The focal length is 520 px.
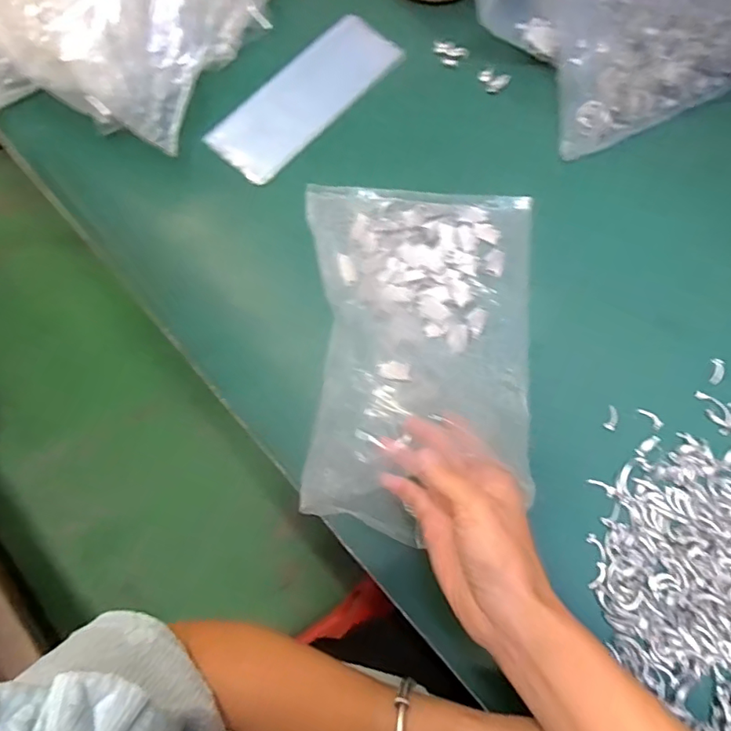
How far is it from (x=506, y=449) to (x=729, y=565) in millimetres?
178

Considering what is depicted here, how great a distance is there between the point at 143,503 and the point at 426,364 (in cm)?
92.3

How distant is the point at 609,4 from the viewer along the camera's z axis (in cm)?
49.7

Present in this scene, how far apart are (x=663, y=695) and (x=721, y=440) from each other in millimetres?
187

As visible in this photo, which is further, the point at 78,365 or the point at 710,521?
the point at 78,365

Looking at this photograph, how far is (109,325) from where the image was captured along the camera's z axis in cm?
120.1

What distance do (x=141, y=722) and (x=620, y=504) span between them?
1.061 ft

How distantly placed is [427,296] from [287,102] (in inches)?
9.49

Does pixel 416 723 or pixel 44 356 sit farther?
pixel 44 356

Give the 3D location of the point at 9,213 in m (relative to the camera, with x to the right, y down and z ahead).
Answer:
(-0.810, -0.344, 1.282)

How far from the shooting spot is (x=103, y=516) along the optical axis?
112.4 centimetres

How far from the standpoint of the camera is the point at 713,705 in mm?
322

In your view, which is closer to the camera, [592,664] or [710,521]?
[592,664]

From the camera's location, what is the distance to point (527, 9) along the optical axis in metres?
0.49

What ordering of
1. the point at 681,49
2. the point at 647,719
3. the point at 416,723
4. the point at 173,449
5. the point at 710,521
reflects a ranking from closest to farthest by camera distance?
the point at 647,719
the point at 416,723
the point at 710,521
the point at 681,49
the point at 173,449

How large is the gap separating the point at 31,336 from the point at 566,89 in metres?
1.20

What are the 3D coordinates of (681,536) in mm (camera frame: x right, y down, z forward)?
(230, 125, 356)

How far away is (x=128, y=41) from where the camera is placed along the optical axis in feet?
1.49

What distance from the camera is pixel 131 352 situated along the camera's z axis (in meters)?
1.20

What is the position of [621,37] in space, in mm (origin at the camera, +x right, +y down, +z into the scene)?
(240, -304, 481)

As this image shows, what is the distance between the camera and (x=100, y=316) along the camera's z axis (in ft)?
3.95

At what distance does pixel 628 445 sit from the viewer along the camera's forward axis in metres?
0.38

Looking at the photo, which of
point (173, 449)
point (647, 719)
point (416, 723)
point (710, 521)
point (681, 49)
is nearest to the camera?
point (647, 719)
